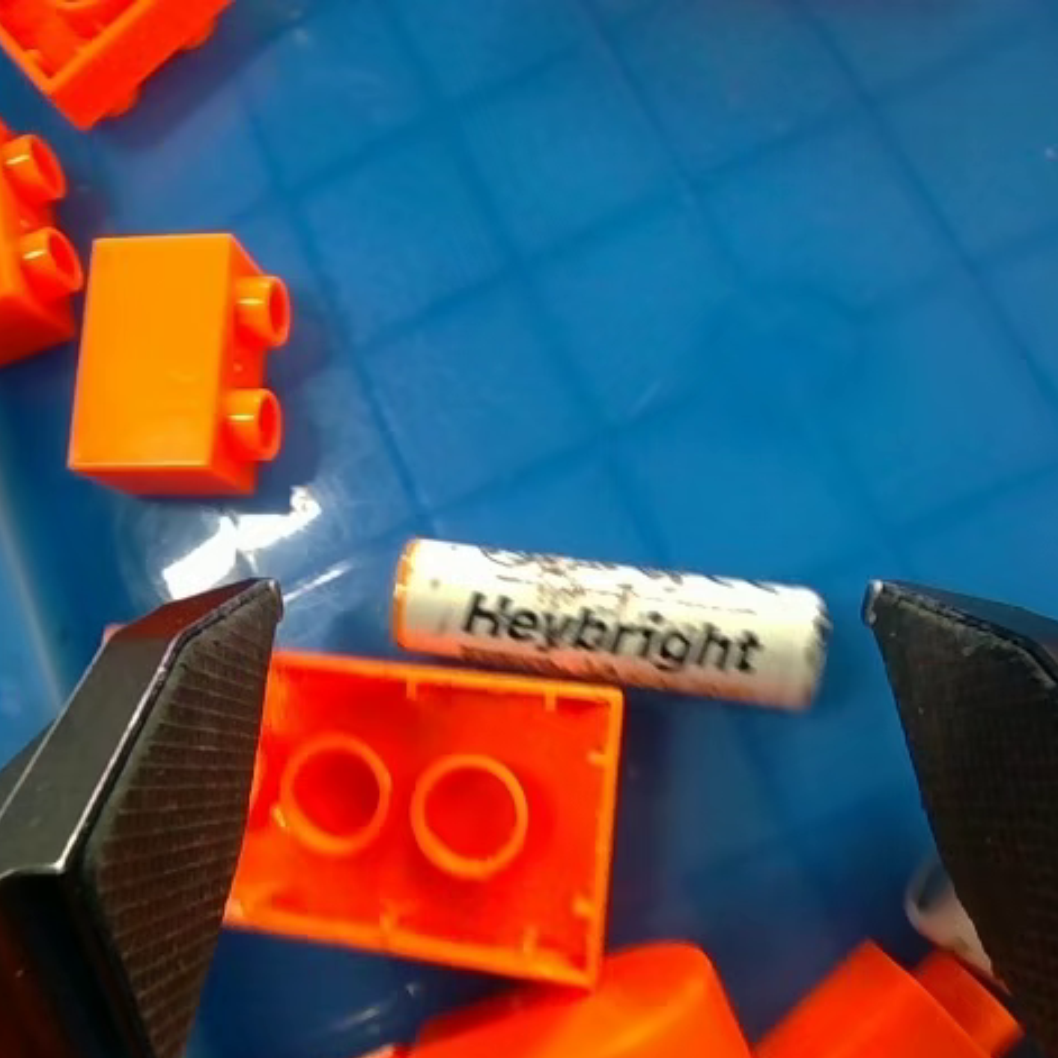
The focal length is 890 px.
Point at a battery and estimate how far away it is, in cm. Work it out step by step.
Pixel: (607, 621)
Opposite edges: (393, 591), (825, 652)
Span in pixels = √((825 − 393)² + (652 − 591)²) = 436 px
True span ≈ 5.2 cm
Distance from the camera = focal length × true span ÷ span in pixels = 890 × 5.2 ÷ 436 = 10.6 cm
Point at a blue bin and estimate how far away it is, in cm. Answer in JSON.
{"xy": [993, 290], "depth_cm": 12.1}
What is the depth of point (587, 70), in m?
0.14
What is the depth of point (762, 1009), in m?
0.11
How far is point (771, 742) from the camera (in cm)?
11.2
